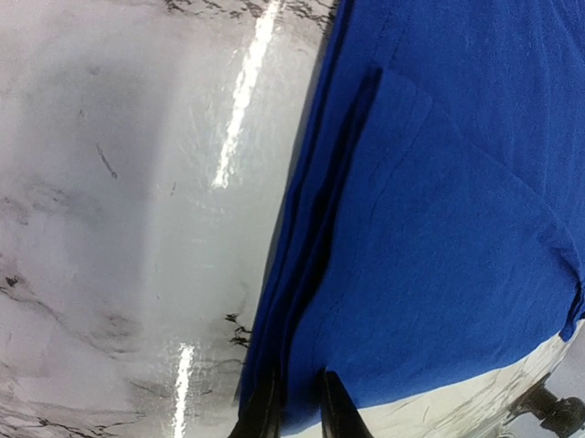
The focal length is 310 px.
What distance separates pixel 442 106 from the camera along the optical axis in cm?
8.4

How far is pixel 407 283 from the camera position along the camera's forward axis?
10.5 cm

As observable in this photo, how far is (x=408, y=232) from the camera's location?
95 millimetres

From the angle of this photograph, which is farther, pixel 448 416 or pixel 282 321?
pixel 448 416

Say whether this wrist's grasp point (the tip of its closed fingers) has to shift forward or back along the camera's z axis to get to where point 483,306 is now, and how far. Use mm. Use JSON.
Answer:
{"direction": "forward", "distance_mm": 46}

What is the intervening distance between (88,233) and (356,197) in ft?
0.230

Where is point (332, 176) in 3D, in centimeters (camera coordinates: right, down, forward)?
(0.9, -1.2, 7.7)

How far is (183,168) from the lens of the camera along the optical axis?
0.067m

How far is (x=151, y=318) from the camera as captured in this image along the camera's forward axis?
0.253ft

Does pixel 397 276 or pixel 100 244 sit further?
pixel 397 276

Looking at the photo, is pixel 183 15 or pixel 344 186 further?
pixel 344 186

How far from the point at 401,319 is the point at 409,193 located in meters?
0.052

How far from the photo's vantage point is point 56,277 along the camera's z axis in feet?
0.204

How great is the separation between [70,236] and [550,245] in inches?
9.60

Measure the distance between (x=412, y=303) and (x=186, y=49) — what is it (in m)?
0.111

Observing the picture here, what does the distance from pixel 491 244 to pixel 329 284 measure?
0.082 metres

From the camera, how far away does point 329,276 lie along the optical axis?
8.9cm

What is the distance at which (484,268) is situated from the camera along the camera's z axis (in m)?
0.125

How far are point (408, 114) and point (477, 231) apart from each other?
0.210 feet

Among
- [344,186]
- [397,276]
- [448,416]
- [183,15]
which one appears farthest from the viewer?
[448,416]

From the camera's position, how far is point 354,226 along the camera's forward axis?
86 mm

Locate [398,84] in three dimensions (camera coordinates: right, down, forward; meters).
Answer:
(0.026, -0.037, 0.072)

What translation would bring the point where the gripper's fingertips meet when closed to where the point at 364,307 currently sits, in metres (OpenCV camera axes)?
(0.021, -0.025, 0.008)

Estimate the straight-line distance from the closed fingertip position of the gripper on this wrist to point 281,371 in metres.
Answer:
0.008

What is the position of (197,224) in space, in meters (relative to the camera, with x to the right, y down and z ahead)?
(-0.025, 0.000, 0.073)

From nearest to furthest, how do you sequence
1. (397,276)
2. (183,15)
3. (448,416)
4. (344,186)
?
1. (183,15)
2. (344,186)
3. (397,276)
4. (448,416)

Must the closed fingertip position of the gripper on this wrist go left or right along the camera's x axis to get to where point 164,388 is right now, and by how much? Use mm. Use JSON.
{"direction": "left", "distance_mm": 47}
